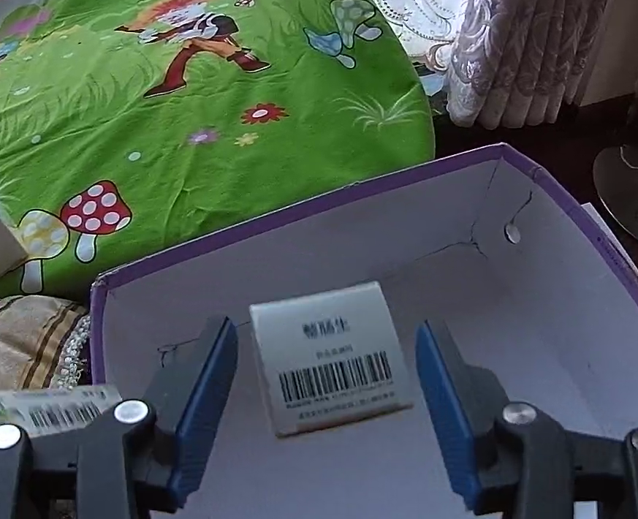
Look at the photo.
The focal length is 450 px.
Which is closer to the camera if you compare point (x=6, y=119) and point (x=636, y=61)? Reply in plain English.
Of point (x=6, y=119) and point (x=636, y=61), the one in front from the camera's view is point (x=6, y=119).
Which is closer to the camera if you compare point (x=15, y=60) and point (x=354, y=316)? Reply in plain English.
Of point (x=15, y=60) and point (x=354, y=316), the one in front from the camera's view is point (x=354, y=316).
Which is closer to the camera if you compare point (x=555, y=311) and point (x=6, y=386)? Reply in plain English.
Of point (x=555, y=311) and point (x=6, y=386), the one in front from the camera's view is point (x=6, y=386).
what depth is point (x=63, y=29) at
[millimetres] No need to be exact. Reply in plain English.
The camera sees point (x=63, y=29) at a depth of 488 mm.
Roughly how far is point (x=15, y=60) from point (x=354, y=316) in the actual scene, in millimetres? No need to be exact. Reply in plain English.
A straight line from point (x=15, y=60) to point (x=354, y=316) would be 597 mm long.
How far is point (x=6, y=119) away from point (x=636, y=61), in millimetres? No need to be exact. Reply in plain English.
Measured point to point, point (x=6, y=119) and point (x=636, y=61) are 1596 mm apart.
